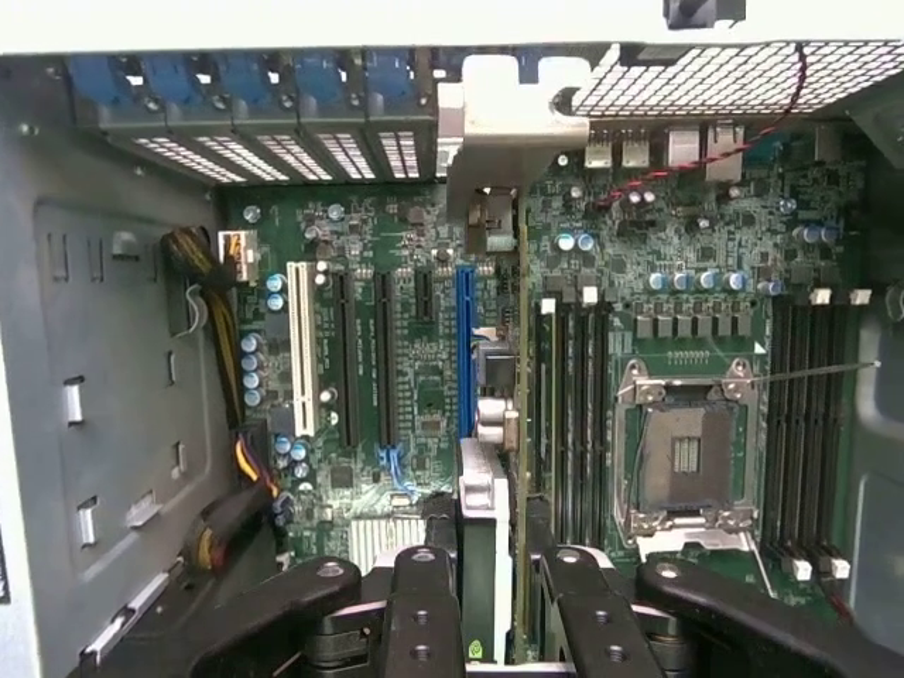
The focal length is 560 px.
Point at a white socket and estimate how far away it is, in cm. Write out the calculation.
Pixel: (298, 346)
Opposite edges: (299, 261), (306, 435)
Apparent size = sqrt((306 - 299)^2 + (435 - 261)^2) = 174 px
True size ≈ 8.5 cm
Distance = focal length * true size / apparent size = 560 * 8.5 / 174 = 27.4 cm
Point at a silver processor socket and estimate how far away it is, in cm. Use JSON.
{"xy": [690, 452], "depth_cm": 29.5}
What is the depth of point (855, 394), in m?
0.29
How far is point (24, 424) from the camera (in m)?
0.14
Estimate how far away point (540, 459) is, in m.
0.29
